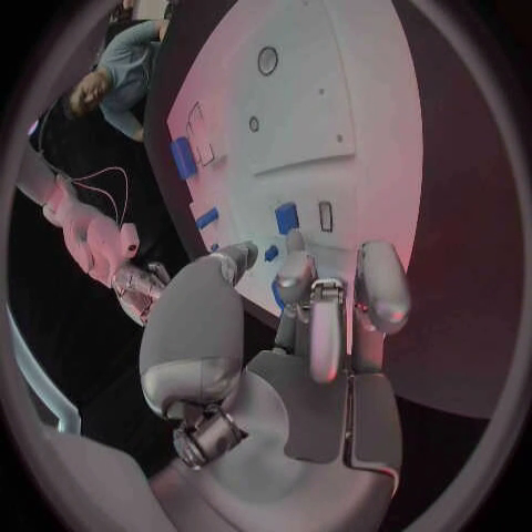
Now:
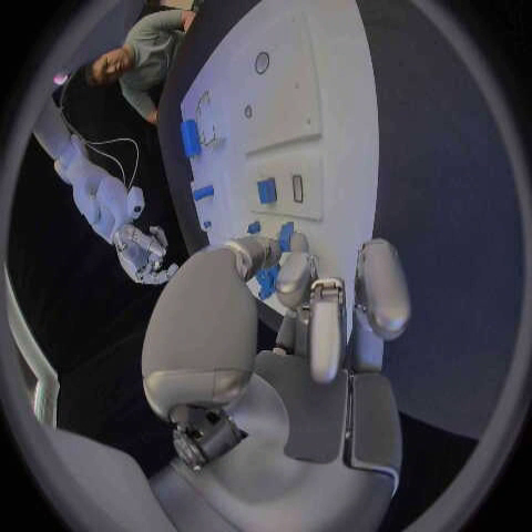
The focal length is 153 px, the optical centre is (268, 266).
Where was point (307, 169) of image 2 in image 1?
[337, 194]
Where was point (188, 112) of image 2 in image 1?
[178, 129]
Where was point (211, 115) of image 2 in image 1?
[206, 132]
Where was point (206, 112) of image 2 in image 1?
[199, 127]
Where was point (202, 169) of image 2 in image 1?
[202, 192]
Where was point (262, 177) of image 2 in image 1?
[278, 202]
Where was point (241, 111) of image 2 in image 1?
[244, 123]
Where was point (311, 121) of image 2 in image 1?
[343, 138]
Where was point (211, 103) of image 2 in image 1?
[204, 118]
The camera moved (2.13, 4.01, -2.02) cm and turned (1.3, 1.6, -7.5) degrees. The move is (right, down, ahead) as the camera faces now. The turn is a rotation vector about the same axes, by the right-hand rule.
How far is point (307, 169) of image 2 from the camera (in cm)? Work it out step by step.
In image 1: (337, 194)
Lens distortion: too large to triangulate
Estimated depth ≈ 13.7 cm
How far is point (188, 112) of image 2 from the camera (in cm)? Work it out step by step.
In image 1: (178, 129)
Lens distortion: too large to triangulate
Estimated depth ≈ 23.3 cm
